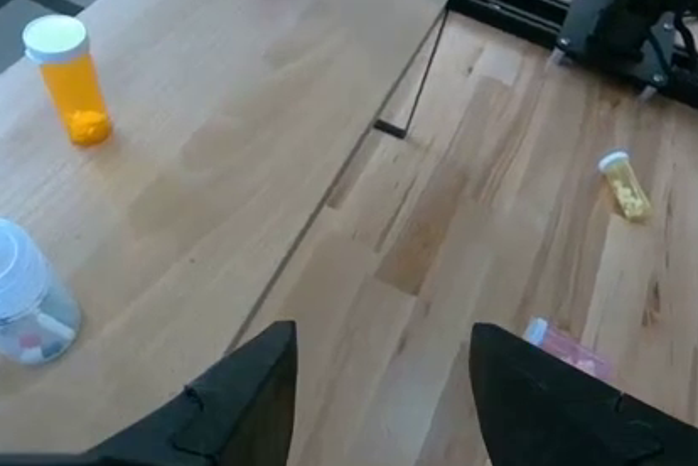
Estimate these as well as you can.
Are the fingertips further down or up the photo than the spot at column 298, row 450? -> up
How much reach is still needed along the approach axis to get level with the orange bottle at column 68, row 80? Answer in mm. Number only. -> 168
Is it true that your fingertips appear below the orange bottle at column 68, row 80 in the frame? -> yes
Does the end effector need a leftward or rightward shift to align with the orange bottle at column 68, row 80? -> left
